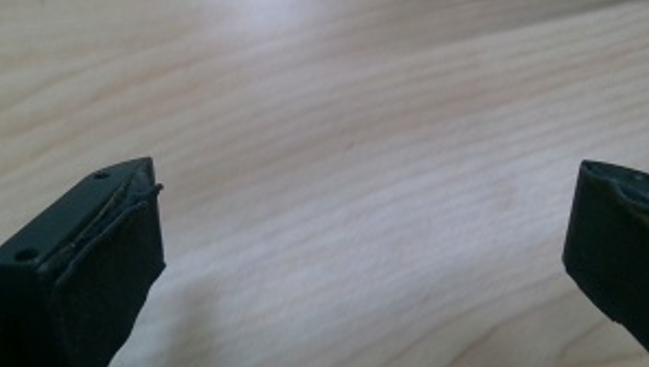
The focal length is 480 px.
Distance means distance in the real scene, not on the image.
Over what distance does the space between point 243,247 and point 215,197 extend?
0.057 feet

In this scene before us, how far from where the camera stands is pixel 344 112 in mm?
150

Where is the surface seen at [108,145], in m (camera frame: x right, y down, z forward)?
(-0.065, -0.011, 0.140)

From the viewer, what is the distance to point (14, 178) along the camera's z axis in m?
0.133

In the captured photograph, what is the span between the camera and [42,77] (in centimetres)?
15.1

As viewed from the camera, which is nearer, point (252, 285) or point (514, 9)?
point (252, 285)

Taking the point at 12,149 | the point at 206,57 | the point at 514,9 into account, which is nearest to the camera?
the point at 12,149

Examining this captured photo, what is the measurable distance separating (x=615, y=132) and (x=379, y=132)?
0.250 feet

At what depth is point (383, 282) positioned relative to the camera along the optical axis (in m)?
0.124

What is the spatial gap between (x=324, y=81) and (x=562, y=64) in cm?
8.4

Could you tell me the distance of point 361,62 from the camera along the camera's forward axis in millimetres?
161

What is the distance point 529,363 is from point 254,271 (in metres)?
0.071

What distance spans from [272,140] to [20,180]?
7.2 cm

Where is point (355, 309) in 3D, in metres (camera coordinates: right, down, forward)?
(0.008, 0.031, 0.120)

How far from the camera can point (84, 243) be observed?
2.72 inches

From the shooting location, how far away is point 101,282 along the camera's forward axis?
73mm

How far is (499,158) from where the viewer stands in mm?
145

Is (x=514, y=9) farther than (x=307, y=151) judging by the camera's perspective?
Yes

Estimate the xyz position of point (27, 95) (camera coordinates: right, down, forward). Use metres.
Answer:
(-0.094, -0.028, 0.147)

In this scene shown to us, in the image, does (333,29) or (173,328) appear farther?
(333,29)

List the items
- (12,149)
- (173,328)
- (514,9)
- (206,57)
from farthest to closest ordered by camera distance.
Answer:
(514,9) → (206,57) → (12,149) → (173,328)

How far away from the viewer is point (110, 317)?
0.247 feet

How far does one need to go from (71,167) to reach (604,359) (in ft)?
0.494
